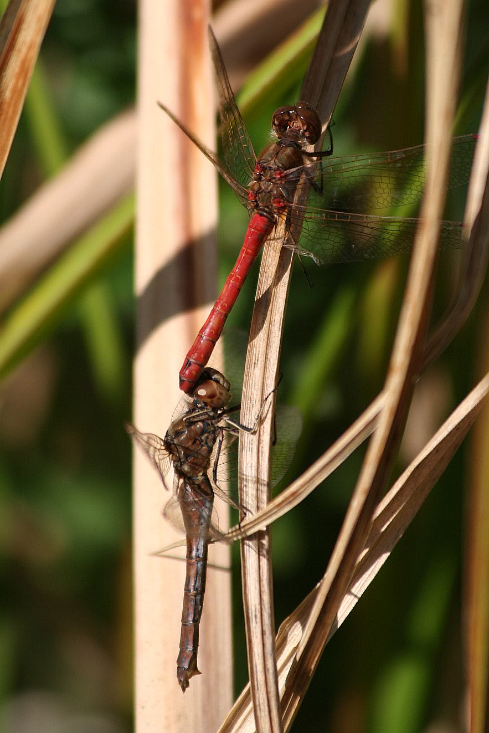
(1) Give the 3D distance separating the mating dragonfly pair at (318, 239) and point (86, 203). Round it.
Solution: 3 cm
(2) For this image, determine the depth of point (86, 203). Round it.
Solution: 11 cm
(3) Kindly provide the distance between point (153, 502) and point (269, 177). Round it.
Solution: 5 cm
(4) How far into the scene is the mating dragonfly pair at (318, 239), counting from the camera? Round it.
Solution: 11 cm
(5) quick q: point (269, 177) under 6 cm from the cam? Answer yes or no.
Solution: No
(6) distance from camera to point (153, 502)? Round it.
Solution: 9 cm
